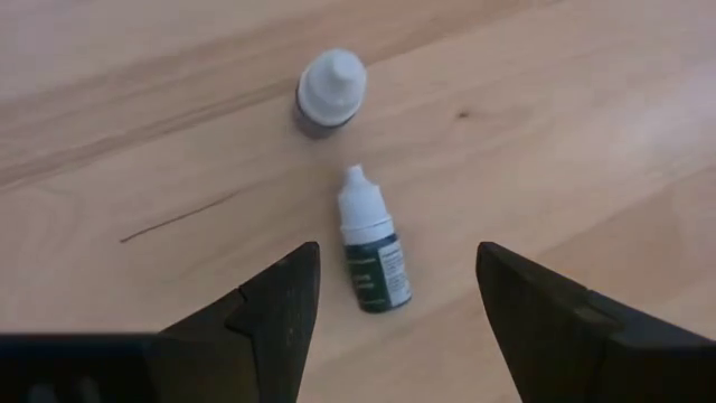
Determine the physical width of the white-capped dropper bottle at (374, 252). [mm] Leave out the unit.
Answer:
16
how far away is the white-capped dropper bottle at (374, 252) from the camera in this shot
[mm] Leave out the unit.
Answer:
112
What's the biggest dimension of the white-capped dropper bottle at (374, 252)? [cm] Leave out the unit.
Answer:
5
